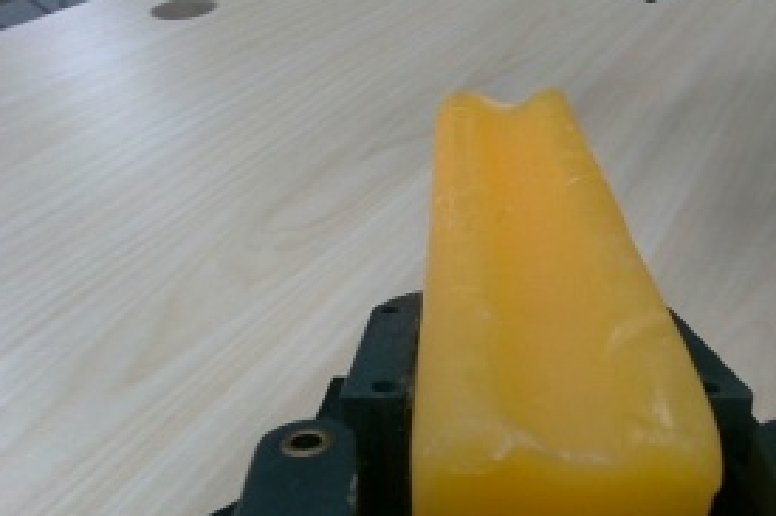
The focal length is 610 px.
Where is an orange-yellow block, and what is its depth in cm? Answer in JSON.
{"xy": [565, 455], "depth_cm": 6.3}
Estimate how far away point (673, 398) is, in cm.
6.9
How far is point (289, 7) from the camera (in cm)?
50.1
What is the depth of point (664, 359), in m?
0.074
